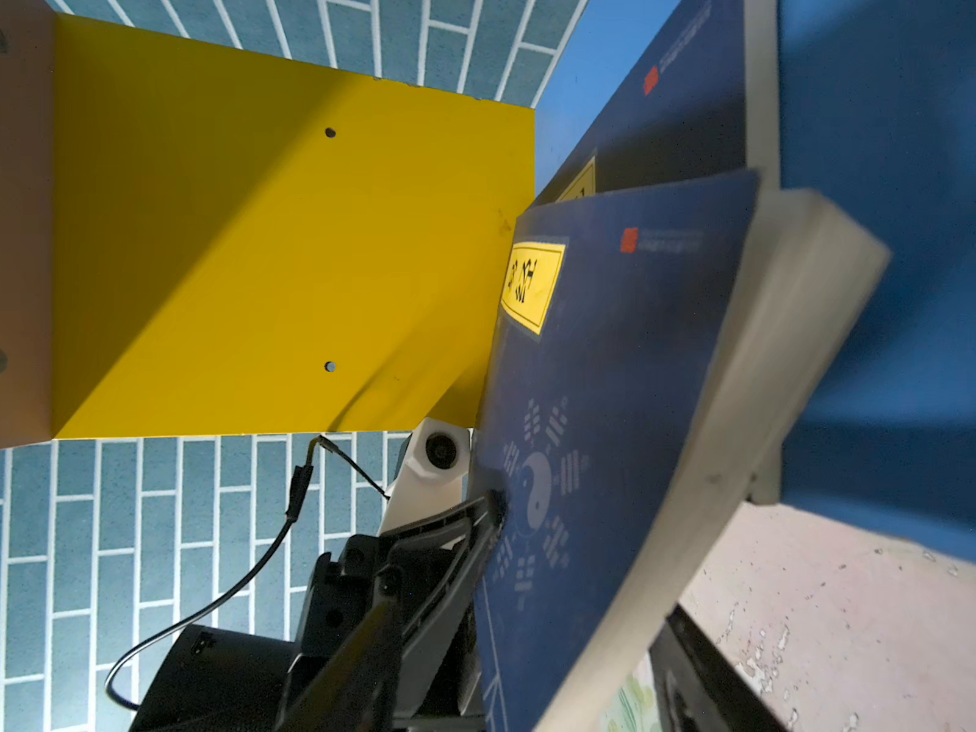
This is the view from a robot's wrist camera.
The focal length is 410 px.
How far must I push the gripper forward so the fingertips line up with the dark navy book at pixel (624, 263)? I need it in cm.
Answer:
4.5 centimeters along the approach axis.
Gripper-frame vertical error to the dark navy book at pixel (624, 263)? I need it in cm.
Answer:
6.5 centimeters up in the wrist view.
What direction, left or right, puts the gripper in line with the dark navy book at pixel (624, 263)?
Answer:
Confirmed: right.
